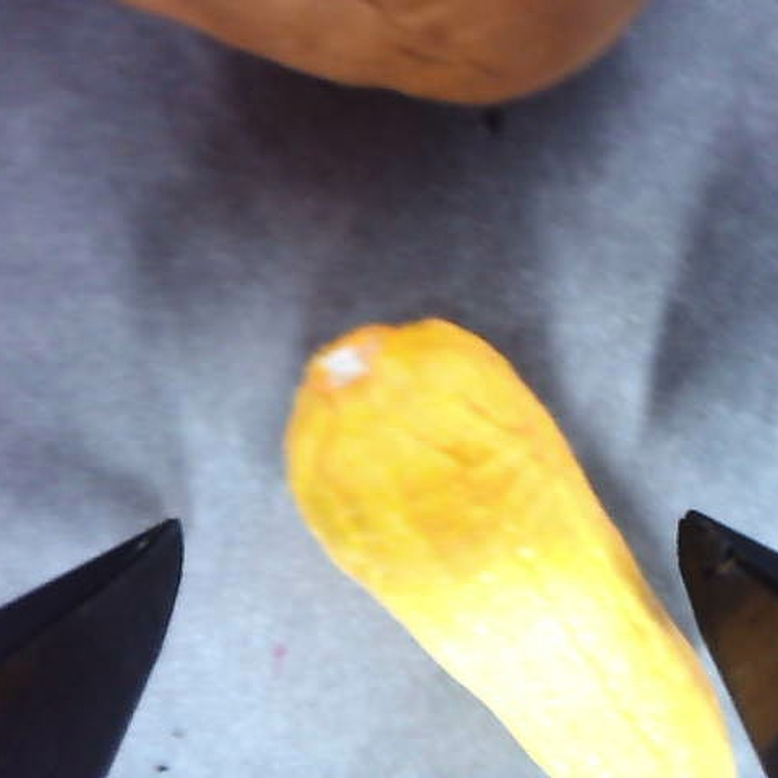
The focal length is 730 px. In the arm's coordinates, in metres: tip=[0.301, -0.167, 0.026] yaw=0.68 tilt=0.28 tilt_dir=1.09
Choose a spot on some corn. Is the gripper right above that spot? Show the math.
Corn: pixel (487, 550)
Where the gripper would land: (433, 539)
Error right in the image: about 0.001 m
Error up in the image: about 0.011 m
Image right, in the arm's axes = (cos(yaw), sin(yaw)) = (cos(0.68), sin(0.68)) = (0.778, 0.629)
Image up, in the arm's axes = (-sin(yaw), cos(yaw)) = (-0.629, 0.778)
Move = error right * image right + error up * image up = 0.001 * (0.778, 0.629) + 0.011 * (-0.629, 0.778) = (-0.006, 0.009) m
Goal = tip + move = (0.301, -0.167) + (-0.006, 0.009) = (0.295, -0.158) m
Length of the move = sqrt((-0.006)^2 + 0.009^2) = 0.011 m
Lined up (within 0.02 m)? 0.011 < 0.02, so yes
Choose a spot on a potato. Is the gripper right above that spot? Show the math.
Potato: pixel (406, 41)
Where the gripper would land: (433, 539)
Error right in the image: about -0.010 m
Error up in the image: about 0.076 m
Image right, in the arm's axes = (cos(yaw), sin(yaw)) = (cos(0.68), sin(0.68)) = (0.778, 0.629)
Image up, in the arm's axes = (-sin(yaw), cos(yaw)) = (-0.629, 0.778)
Move = error right * image right + error up * image up = -0.010 * (0.778, 0.629) + 0.076 * (-0.629, 0.778) = (-0.056, 0.053) m
Goal = tip + move = (0.301, -0.167) + (-0.056, 0.053) = (0.245, -0.114) m
Length of the move = sqrt((-0.056)^2 + 0.053^2) = 0.077 m
Lined up (within 0.02 m)? 0.077 >= 0.02, so no
